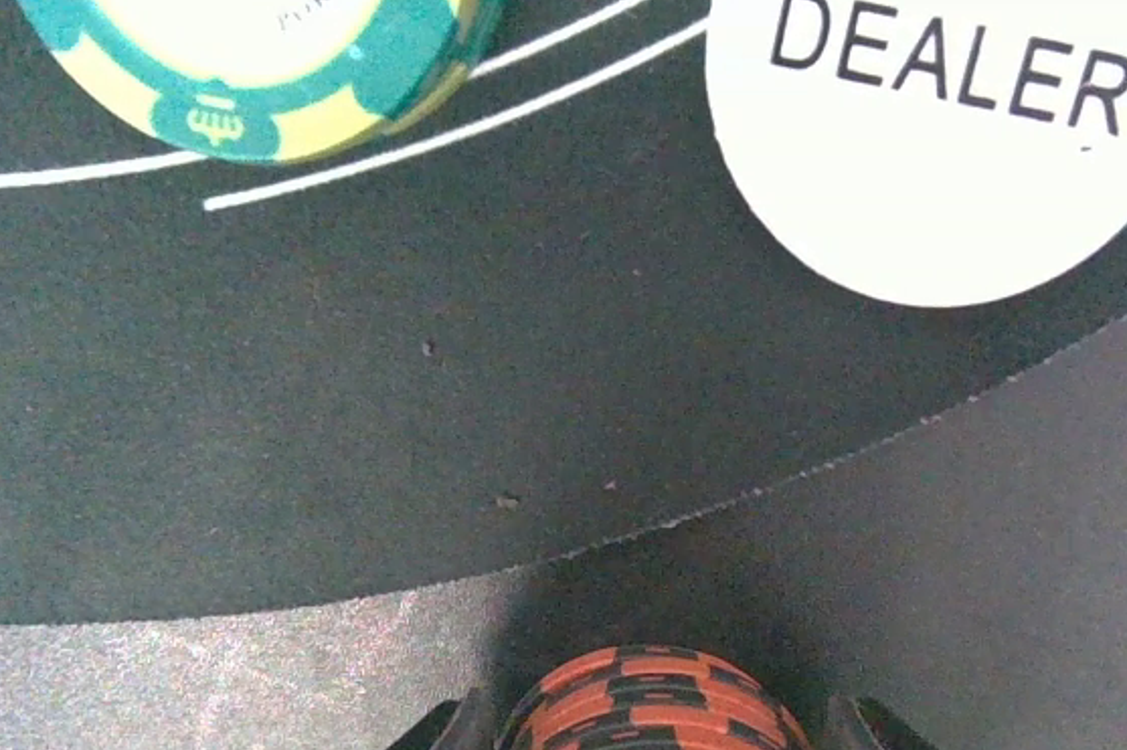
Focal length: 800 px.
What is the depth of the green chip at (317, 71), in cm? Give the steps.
Physical span ≈ 3.3 cm
Edge pixels: (65, 71), (466, 71)
Span in the image = 466 - 65 = 401 px
Distance from the camera = focal length · physical span / span in the image = 800 · 3.3 / 401 = 6.6 cm
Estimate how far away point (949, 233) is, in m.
0.078
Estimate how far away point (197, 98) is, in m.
0.066
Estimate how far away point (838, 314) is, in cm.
8.4
